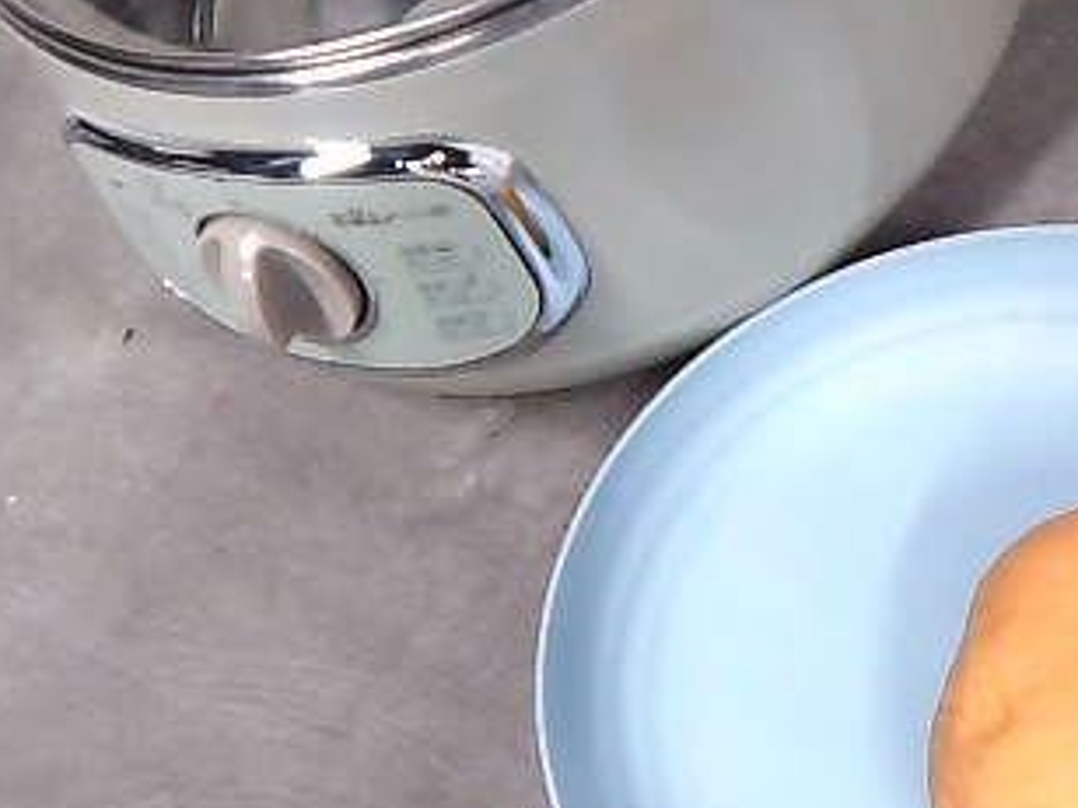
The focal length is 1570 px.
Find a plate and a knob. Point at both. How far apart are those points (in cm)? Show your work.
Plate: at (789, 529), depth: about 37.0 cm
Knob: at (292, 292), depth: about 34.2 cm
Gap across the image: about 12.4 cm
Depth gap = 37.0 - 34.2 = 2.8 cm
Total distance = sqrt(gap across the image^2 + depth gap^2) = sqrt(12.4^2 + 2.8^2) = 12.7 cm
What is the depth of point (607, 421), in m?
0.405
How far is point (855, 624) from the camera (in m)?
0.357
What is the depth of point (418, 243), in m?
0.325
